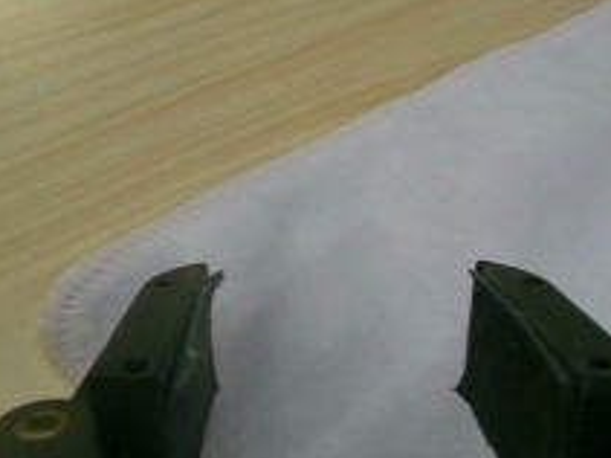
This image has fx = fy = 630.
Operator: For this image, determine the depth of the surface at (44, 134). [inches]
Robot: About 5.5 in.
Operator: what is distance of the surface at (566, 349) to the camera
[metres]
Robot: Around 0.075 m.
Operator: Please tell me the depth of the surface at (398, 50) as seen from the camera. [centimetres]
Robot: Its depth is about 18.9 cm.
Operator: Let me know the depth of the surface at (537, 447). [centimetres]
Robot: 7.7 cm from the camera.
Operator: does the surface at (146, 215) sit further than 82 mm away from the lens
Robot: Yes
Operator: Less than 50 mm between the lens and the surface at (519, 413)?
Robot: No
